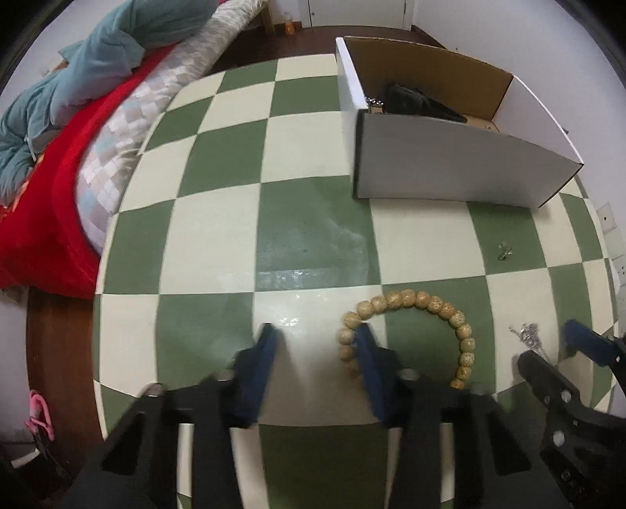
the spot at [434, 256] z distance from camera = 14 cm
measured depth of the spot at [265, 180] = 17 cm
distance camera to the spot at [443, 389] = 7 cm
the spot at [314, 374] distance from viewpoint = 12 cm
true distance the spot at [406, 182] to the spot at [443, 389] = 12 cm
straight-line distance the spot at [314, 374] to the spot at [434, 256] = 10 cm
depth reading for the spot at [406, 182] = 13 cm
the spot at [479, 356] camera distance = 12 cm
